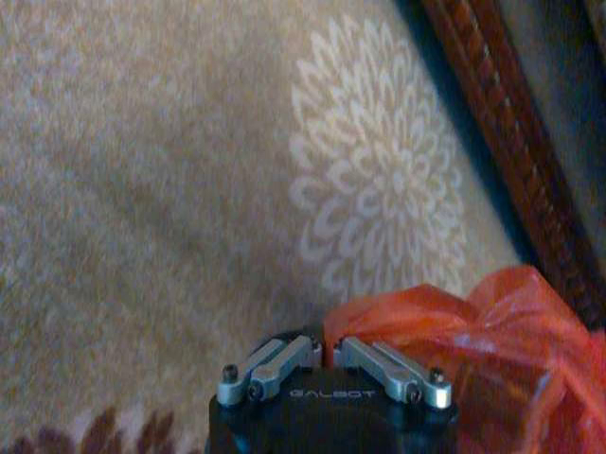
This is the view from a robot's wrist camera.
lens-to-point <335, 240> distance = 41.5 centimeters
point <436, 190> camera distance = 57.9 centimeters
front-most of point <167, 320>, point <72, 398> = point <72, 398>
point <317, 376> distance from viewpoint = 14.4 centimeters
